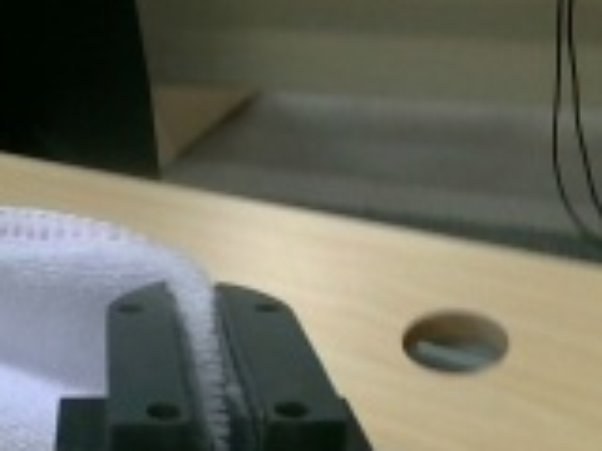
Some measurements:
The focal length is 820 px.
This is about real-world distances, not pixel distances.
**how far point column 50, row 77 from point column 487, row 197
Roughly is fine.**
3 ft

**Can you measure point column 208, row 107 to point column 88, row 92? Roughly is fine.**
2 ft

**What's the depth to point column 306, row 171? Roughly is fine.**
6 ft

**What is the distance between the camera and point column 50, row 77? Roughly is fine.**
5 ft

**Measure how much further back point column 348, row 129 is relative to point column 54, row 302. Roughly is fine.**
6 ft

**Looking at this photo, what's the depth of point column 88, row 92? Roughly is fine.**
5 ft

